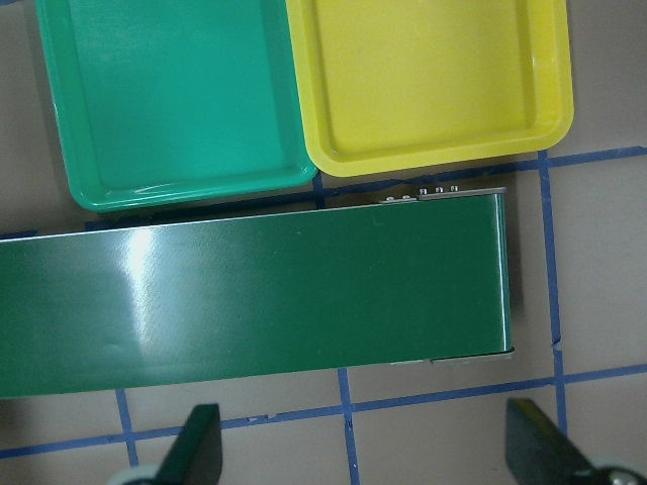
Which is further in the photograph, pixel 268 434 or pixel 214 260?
pixel 268 434

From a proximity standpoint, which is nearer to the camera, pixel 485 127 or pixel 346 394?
pixel 485 127

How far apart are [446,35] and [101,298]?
422 millimetres

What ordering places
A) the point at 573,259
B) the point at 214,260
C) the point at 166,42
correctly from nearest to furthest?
the point at 214,260, the point at 166,42, the point at 573,259

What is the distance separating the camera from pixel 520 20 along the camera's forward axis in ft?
1.55

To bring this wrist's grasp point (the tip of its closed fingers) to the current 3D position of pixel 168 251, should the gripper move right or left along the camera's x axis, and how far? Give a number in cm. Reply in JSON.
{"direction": "left", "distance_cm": 15.6}

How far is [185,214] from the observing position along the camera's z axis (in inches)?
19.64

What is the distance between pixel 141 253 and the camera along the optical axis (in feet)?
1.41

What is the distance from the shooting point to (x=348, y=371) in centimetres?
52.0

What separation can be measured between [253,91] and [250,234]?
157 millimetres

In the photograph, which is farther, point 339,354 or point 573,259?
point 573,259

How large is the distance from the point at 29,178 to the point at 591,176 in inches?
23.33

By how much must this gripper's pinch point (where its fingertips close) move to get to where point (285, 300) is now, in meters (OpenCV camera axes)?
(-0.049, -0.004, 0.275)

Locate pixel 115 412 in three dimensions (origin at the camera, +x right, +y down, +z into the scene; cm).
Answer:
(-23.5, 19.1, 52.5)

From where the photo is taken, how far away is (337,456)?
1.747 ft

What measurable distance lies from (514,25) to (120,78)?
1.322 ft

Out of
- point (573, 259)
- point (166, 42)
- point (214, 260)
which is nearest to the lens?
point (214, 260)

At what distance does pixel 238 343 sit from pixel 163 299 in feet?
0.26

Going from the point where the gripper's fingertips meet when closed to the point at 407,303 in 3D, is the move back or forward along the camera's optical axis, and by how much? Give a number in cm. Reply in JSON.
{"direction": "forward", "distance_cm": 27.6}

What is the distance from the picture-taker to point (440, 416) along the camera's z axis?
52.7cm

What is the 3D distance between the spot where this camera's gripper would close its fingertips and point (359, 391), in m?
0.38

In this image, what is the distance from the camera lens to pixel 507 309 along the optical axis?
0.44 metres

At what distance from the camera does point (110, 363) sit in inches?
17.35

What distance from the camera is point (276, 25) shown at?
0.47 meters

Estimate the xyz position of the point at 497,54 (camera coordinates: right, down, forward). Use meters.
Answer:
(0.175, -0.192, 0.478)

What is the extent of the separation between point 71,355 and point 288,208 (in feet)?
0.82

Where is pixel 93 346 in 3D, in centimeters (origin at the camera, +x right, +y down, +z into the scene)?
(-21.7, 9.7, 43.9)
